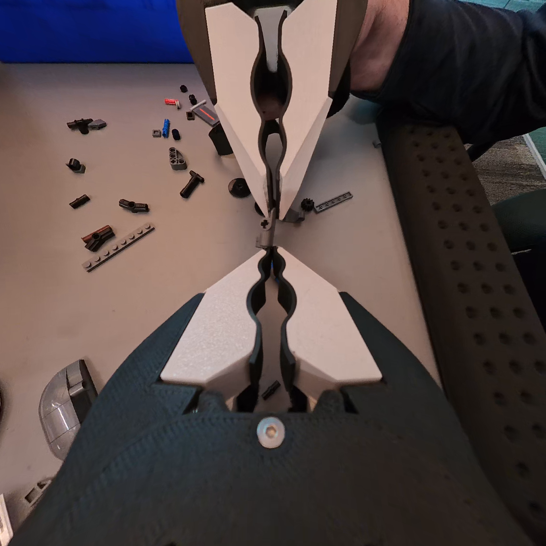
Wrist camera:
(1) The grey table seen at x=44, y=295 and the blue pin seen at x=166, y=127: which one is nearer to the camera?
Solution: the grey table
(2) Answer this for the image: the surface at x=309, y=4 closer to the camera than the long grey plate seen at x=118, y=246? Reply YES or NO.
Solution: YES
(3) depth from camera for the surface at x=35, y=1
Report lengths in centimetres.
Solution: 22.3 cm
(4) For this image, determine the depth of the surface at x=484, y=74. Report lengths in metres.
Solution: 0.238 m
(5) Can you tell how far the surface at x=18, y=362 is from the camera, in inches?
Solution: 6.5 in
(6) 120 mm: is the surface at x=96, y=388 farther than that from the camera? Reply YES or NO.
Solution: YES
